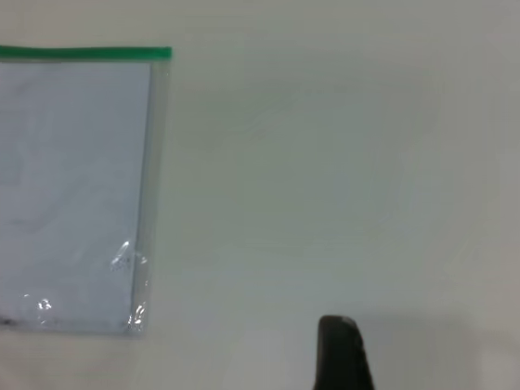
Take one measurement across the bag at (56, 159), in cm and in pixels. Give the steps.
True size ~ 23.9 cm
Edges: (53, 332), (59, 48)
Size in pixels = sqrt((59 - 53)**2 + (332 - 48)**2) = 284 px
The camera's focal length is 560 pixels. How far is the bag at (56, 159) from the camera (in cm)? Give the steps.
Depth = focal length * true size / size in pixels = 560 * 23.9 / 284 = 47.1 cm
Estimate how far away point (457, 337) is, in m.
0.406
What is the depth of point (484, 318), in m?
0.408
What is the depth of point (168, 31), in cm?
48.8
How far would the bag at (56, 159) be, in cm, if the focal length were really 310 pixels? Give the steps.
Depth = focal length * true size / size in pixels = 310 * 23.9 / 284 = 26.1 cm
